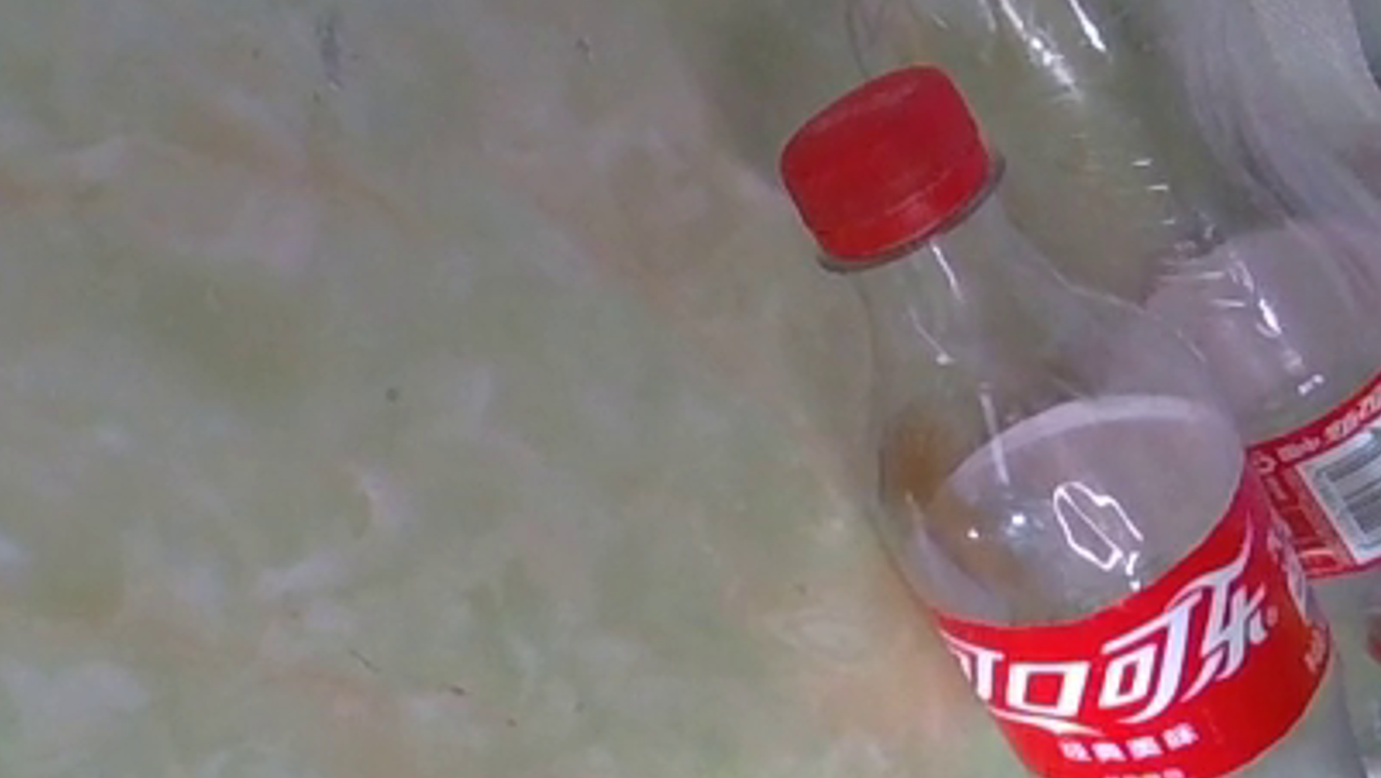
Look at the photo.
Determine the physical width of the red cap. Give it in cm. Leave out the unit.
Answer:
3.0
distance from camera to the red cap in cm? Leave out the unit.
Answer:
20.3
